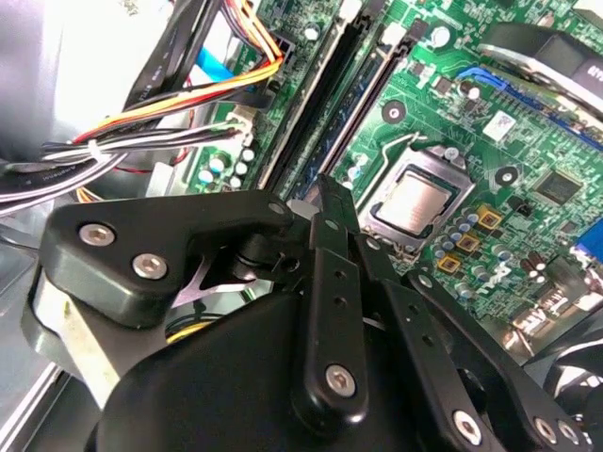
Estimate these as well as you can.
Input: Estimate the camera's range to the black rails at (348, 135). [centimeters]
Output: Roughly 19.0 cm.
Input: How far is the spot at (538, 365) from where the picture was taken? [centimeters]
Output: That's 20.7 cm.
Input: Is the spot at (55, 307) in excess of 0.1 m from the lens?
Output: no
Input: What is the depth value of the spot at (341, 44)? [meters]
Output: The spot at (341, 44) sits about 0.166 m away.
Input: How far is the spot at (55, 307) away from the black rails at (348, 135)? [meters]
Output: roughly 0.150 m
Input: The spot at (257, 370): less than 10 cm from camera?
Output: yes
